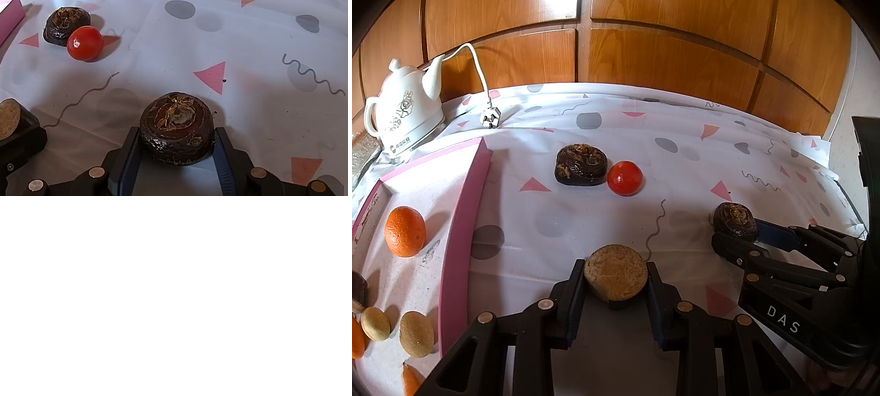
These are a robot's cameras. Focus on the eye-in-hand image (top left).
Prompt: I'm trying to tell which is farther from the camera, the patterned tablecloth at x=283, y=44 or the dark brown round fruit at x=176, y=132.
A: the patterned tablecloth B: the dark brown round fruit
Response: A

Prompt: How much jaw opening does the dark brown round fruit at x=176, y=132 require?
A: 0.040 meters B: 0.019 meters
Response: A

